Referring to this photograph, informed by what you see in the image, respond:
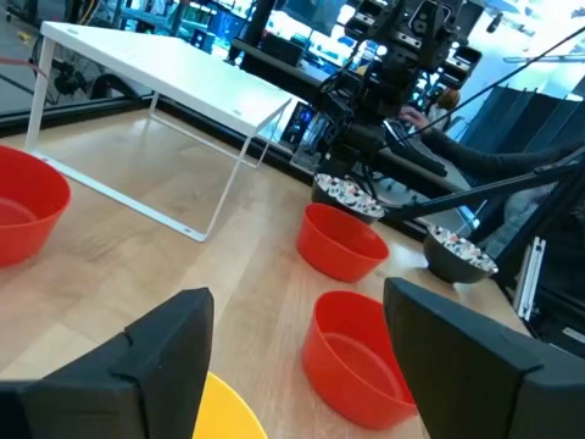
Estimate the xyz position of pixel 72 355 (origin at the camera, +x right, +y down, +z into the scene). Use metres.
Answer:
(-0.140, 0.086, 0.237)

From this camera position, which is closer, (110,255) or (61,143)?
(110,255)

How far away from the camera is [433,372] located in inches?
3.31

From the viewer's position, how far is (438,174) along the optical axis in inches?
44.59

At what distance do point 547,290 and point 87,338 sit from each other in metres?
0.827

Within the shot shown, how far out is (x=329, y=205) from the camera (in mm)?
581

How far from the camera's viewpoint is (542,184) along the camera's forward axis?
0.709 metres

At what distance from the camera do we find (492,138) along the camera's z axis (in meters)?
2.887

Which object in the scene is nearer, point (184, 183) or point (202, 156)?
point (184, 183)

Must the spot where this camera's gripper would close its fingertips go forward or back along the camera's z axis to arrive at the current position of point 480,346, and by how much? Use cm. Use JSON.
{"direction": "back", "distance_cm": 4.0}

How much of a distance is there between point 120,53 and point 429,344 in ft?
1.283

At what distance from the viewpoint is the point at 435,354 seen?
3.26 inches

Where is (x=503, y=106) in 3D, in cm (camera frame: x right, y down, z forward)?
(147.9, -79.3, 290.5)

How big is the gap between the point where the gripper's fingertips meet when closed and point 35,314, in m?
0.226

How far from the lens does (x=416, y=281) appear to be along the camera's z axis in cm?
59.3

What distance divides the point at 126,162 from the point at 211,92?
17.4 cm

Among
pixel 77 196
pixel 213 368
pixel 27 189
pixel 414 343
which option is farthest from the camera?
pixel 77 196

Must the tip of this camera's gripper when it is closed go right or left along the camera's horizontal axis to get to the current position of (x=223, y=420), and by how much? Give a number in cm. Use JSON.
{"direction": "left", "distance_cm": 3.8}

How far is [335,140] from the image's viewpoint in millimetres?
725

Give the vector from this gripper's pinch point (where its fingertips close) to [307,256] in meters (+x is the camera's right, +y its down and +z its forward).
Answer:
(0.017, 0.025, 0.372)

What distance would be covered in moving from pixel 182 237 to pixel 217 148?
0.326 metres

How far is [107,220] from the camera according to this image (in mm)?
370

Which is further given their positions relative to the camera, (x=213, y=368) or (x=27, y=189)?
(x=27, y=189)

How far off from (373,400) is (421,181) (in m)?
0.922

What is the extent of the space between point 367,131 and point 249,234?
0.333 m

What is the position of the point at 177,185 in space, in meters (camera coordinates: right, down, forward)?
(-0.150, -0.043, 0.502)

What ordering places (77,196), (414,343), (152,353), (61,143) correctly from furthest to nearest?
1. (61,143)
2. (77,196)
3. (414,343)
4. (152,353)
